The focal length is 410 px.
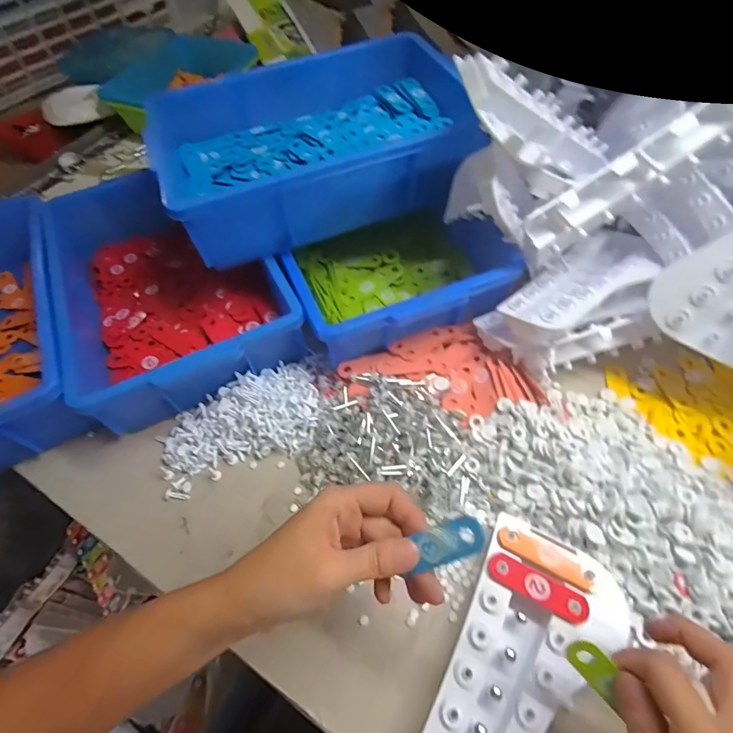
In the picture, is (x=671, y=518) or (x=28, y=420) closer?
(x=671, y=518)

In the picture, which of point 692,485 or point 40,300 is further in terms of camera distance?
point 40,300

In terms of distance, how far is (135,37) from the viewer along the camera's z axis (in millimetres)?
1057

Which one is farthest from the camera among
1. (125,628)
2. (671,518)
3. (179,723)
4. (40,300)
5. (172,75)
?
(172,75)

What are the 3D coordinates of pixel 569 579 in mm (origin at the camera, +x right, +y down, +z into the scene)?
(170, 178, 341)

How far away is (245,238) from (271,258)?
4.3cm

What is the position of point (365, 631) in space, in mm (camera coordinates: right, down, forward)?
(-1, 232, 355)

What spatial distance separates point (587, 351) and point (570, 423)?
8.8 centimetres

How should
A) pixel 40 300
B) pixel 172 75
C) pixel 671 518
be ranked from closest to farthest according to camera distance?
1. pixel 671 518
2. pixel 40 300
3. pixel 172 75

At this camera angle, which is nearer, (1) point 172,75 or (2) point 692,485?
(2) point 692,485

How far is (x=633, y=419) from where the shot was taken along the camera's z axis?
1.453 feet

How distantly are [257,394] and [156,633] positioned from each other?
0.240 metres

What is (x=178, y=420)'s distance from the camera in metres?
0.478

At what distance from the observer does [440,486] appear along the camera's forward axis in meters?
0.404

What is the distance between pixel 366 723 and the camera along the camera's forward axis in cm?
32.3

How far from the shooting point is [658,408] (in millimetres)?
453

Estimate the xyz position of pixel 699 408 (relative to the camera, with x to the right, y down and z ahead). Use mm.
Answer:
(368, 46, 449)

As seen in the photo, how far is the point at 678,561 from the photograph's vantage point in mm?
349

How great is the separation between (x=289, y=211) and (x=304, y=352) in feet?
0.543

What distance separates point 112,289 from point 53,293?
10.4cm

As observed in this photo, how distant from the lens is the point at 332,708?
12.96 inches

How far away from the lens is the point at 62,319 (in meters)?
0.455

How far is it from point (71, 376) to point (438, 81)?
0.562m
